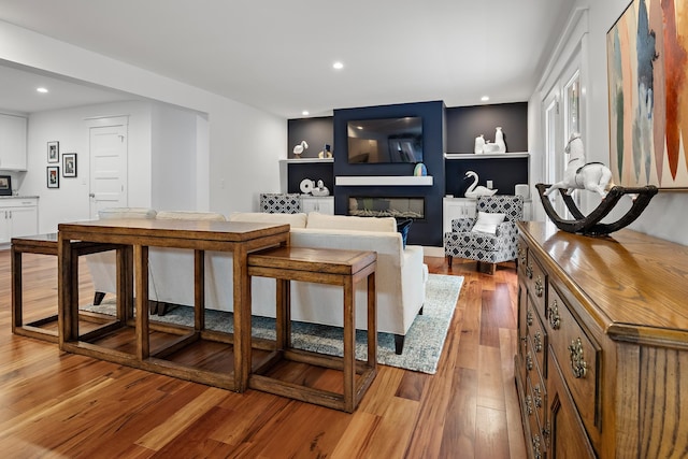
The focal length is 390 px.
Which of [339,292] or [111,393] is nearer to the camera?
[111,393]

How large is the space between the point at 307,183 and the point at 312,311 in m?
4.95

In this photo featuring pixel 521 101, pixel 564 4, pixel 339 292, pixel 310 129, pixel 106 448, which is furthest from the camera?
pixel 310 129

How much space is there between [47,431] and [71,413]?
5.3 inches

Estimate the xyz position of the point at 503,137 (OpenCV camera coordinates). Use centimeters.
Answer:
(251, -146, 616)

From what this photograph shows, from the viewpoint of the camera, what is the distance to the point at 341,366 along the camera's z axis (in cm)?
215

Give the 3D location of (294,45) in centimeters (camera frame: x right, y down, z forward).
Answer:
(-47, -174, 370)

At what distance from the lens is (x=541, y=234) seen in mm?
1480

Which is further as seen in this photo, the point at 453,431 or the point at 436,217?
the point at 436,217

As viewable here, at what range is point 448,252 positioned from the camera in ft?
16.6

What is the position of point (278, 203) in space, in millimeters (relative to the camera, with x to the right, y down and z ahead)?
(-1105, -438, 6645)

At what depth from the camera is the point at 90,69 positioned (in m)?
3.86

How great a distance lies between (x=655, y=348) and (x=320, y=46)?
12.5 ft

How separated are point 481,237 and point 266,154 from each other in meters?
3.92

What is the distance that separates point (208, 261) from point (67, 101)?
5404 mm

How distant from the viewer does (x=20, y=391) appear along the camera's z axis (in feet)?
6.21

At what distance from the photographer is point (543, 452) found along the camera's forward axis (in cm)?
109

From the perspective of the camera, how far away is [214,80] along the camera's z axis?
480 cm

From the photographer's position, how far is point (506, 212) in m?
5.37

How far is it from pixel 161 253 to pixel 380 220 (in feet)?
5.38

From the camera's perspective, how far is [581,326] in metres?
0.69

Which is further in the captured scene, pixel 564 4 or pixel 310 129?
pixel 310 129

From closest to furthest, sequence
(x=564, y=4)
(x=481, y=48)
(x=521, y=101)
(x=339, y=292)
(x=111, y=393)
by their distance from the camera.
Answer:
1. (x=111, y=393)
2. (x=339, y=292)
3. (x=564, y=4)
4. (x=481, y=48)
5. (x=521, y=101)
